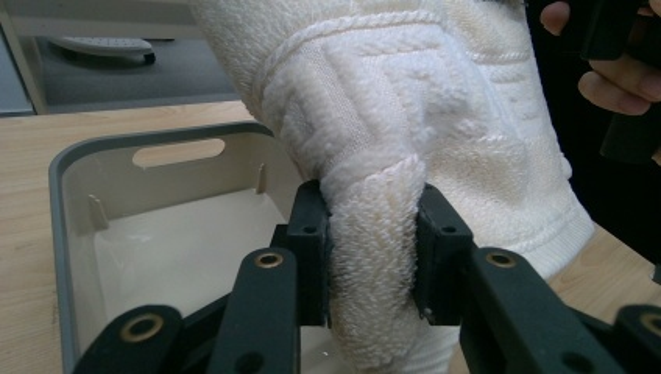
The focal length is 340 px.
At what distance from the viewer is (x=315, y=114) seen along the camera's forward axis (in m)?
0.086

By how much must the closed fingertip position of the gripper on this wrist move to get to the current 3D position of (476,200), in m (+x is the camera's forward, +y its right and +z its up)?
(0.005, 0.042, 0.003)

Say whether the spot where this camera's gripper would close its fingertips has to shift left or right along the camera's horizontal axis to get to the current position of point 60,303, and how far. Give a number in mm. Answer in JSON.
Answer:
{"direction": "left", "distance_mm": 152}

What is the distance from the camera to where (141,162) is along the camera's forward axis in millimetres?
386

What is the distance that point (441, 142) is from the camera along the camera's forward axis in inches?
4.21

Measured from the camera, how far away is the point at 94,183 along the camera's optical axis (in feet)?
0.937

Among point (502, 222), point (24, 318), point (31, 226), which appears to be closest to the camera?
point (502, 222)

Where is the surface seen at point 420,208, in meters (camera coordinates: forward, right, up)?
(0.087, 0.023, -0.005)

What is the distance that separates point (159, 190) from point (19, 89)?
1.219 meters

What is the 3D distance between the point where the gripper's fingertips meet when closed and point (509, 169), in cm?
5.4

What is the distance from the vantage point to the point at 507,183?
120 mm

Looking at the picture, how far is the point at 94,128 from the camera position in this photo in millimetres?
416

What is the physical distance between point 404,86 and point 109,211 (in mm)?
316

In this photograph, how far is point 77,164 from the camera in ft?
0.872

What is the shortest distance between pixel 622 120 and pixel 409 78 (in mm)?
190

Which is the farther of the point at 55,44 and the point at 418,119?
the point at 55,44

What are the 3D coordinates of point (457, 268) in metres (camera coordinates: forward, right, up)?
(0.077, 0.029, -0.019)

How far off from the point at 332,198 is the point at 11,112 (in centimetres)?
154.1

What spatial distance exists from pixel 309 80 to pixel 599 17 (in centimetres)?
18.2

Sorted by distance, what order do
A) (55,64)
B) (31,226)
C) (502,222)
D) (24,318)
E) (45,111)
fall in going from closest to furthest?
(502,222), (24,318), (31,226), (45,111), (55,64)

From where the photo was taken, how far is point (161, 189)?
0.330 m

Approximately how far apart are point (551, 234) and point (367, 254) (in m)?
0.108

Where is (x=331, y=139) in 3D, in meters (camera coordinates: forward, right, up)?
(0.086, 0.000, 0.012)

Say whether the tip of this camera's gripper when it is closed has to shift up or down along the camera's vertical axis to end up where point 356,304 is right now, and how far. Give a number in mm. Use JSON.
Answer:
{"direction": "down", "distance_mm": 23}

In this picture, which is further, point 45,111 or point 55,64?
point 55,64

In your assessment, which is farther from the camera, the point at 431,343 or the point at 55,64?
the point at 55,64

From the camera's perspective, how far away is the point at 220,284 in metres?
0.296
